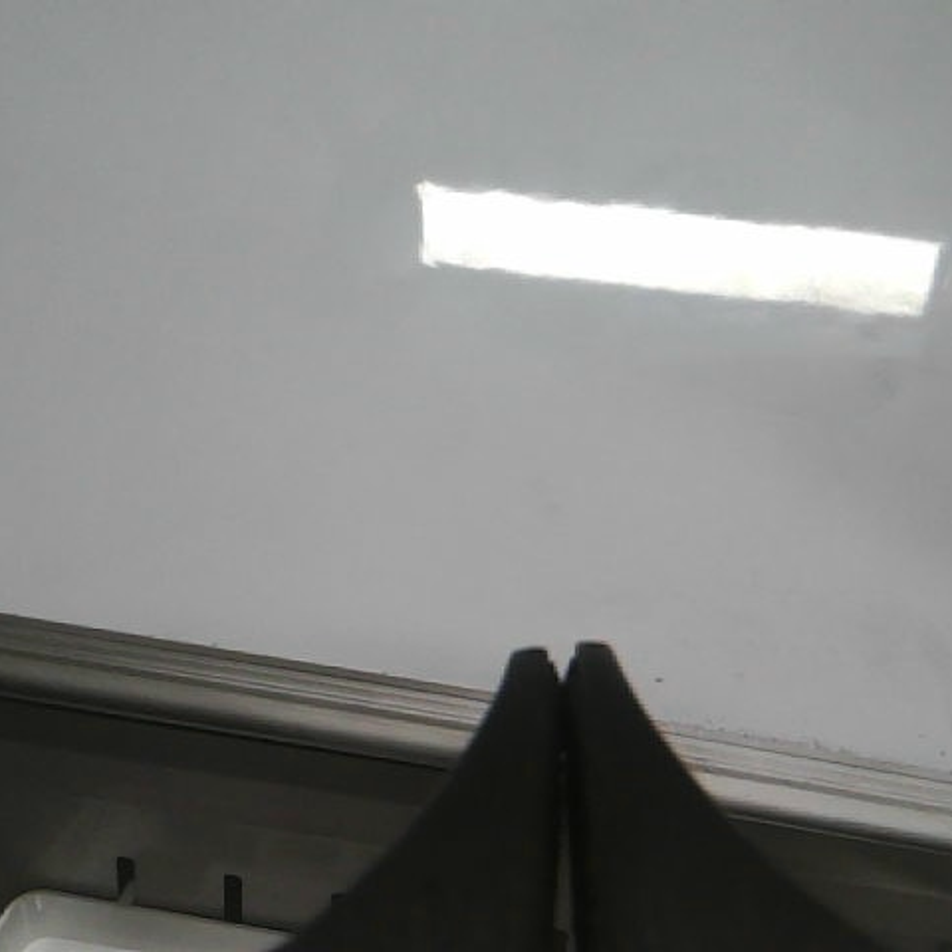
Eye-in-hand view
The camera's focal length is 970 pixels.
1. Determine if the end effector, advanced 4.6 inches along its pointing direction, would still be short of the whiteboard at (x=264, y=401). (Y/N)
Y.
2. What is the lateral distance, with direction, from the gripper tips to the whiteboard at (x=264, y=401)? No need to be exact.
Left by 4 inches.
